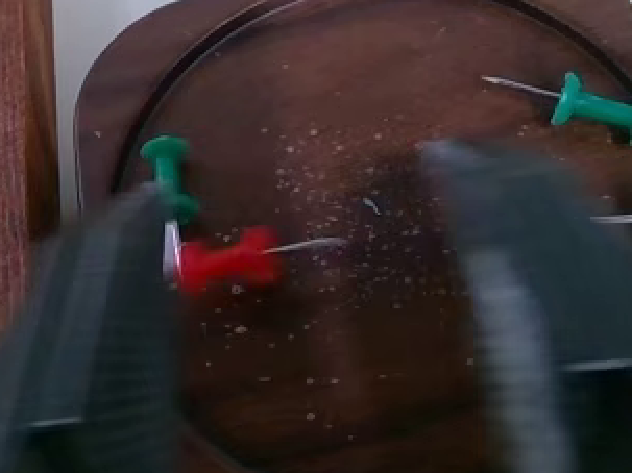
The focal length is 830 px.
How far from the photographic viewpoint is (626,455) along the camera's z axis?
76 millimetres

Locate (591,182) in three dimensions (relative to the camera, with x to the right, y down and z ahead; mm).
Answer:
(53, -11, 168)

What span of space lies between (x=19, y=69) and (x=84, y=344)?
4.10 inches

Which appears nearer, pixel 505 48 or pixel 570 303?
pixel 570 303

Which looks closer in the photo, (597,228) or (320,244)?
(597,228)

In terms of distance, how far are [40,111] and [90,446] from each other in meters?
0.111

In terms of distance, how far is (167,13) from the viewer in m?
0.178

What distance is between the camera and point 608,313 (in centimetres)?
7.6

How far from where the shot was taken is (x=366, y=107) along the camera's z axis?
176 millimetres

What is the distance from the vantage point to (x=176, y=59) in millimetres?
175

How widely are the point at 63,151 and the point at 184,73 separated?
0.032 meters

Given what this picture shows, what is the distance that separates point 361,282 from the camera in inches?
6.45

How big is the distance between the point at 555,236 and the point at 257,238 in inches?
3.46

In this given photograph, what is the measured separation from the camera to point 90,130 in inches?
6.56

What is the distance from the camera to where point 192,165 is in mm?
169

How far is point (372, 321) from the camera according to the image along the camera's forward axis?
0.161m

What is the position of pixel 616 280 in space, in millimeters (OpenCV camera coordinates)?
(27, 4, 78)

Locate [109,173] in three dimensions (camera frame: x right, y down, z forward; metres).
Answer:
(-0.042, -0.013, 0.163)

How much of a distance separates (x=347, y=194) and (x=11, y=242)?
0.221 ft

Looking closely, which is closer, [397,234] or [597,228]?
[597,228]

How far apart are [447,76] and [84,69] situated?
0.269 feet
